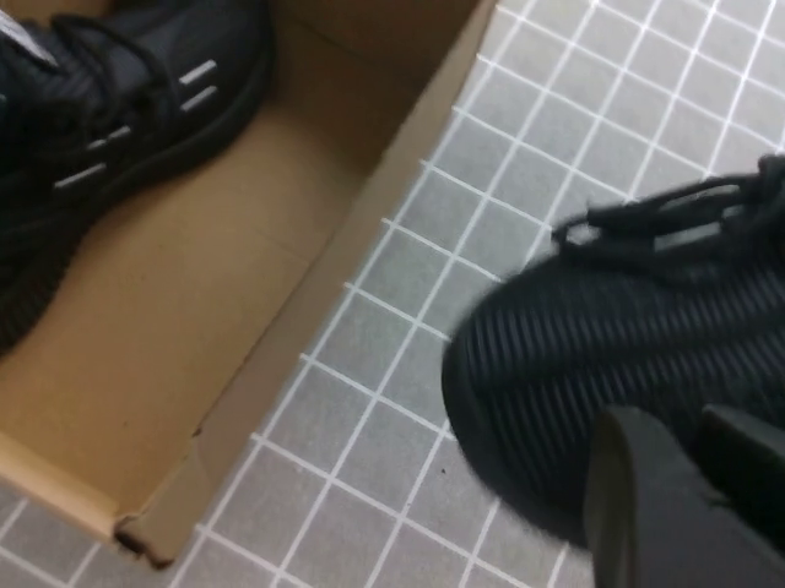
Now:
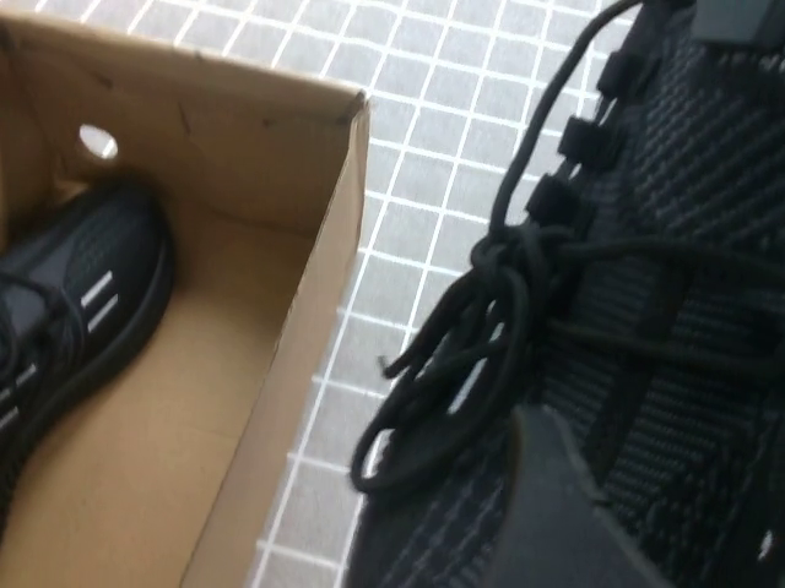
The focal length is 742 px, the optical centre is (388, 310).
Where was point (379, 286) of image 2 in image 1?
[466, 148]
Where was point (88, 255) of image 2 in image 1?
[197, 35]
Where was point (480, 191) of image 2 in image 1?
[588, 79]
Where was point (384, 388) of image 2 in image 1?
[451, 246]
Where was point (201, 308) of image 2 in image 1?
[289, 125]
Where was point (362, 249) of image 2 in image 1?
[457, 108]
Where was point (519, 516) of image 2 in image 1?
on the gripper
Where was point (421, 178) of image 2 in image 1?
[531, 53]
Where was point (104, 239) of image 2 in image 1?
[214, 24]
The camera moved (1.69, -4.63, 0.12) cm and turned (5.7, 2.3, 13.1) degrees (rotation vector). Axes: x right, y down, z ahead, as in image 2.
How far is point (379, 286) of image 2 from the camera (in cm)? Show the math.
Same point in image 1: (466, 148)
Lens distortion: small
With the camera's turn undone = (466, 148) rotated by (-5.7, -2.3, -13.1) degrees = (406, 214)
Disparity in y = 214 - 286 = -72 px
Pixels from centre = 214 - 310 = -96 px
Depth = (focal length · move down - pixels from centre · move ahead) / disparity = (742 · (-4.63) - (-96) · 0.12) / (-72) = (-3435.46 - (-11.52)) / (-72) = -3423.94 / (-72) = 47.6 cm
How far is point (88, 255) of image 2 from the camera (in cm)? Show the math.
Same point in image 1: (197, 35)
Lens distortion: small
With the camera's turn undone = (197, 35) rotated by (-5.7, -2.3, -13.1) degrees = (123, 165)
Disparity in y = 165 - 255 = -90 px
Pixels from centre = 165 - 310 = -145 px
Depth = (focal length · move down - pixels from centre · move ahead) / disparity = (742 · (-4.63) - (-145) · 0.12) / (-90) = (-3435.46 - (-17.4)) / (-90) = -3418.06 / (-90) = 38.0 cm
